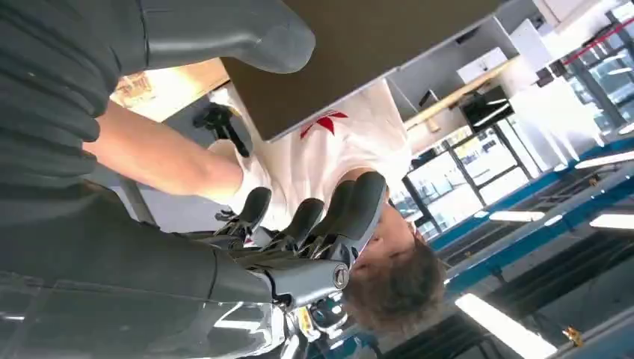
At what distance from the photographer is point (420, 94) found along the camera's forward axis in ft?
9.208

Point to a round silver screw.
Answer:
(340,277)

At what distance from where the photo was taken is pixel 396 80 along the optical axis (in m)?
2.814

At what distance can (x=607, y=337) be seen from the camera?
6.552 ft

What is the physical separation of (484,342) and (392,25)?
3744mm

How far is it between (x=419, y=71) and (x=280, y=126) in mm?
2799

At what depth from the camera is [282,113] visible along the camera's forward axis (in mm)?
279

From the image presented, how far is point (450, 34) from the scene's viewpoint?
0.270m

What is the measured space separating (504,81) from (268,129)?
3.067 meters

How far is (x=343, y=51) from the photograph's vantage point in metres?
0.289

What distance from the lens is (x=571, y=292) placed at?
3089mm

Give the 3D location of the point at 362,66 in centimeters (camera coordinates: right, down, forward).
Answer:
(3.9, -9.9, 27.9)

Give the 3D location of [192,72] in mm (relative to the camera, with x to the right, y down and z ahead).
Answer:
(-210, -185, 545)

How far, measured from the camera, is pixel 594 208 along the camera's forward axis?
4.013m
